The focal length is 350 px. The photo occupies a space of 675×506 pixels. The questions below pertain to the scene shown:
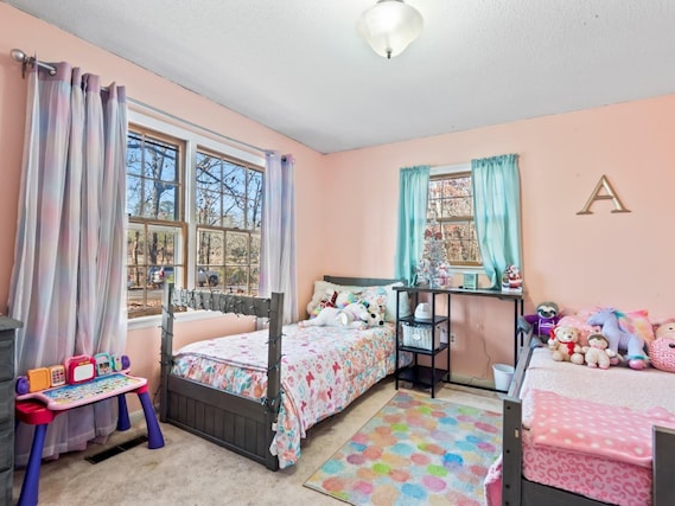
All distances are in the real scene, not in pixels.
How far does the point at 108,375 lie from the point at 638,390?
10.0ft

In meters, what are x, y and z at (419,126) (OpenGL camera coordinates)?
(0.82, 1.26, -3.42)

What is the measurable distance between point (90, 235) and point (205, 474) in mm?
1576

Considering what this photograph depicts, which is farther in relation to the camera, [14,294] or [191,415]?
[191,415]

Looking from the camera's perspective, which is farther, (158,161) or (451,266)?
(451,266)

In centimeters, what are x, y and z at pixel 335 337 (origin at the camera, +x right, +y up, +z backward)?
(-1, -71, -294)

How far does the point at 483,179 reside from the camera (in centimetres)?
331

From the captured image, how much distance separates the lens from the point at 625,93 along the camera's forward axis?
2612 millimetres

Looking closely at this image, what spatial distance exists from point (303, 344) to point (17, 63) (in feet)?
7.94

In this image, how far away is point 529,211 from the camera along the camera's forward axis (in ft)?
10.3

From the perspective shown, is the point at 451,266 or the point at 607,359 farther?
the point at 451,266

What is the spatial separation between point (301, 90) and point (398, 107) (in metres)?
0.85

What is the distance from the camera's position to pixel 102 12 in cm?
200

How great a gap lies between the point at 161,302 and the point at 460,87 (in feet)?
9.34

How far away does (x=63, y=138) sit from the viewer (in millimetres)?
2088

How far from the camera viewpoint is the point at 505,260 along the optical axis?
3182mm

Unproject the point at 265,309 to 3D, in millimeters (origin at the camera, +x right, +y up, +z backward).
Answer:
(-428, -340, -2097)

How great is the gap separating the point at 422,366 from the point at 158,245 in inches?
110

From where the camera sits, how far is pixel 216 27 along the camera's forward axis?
2.06 metres

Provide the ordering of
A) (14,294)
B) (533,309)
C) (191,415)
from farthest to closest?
(533,309) → (191,415) → (14,294)

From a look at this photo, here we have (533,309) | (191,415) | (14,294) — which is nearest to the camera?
(14,294)

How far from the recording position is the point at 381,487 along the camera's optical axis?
1.82 meters

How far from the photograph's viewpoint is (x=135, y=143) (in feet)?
8.68
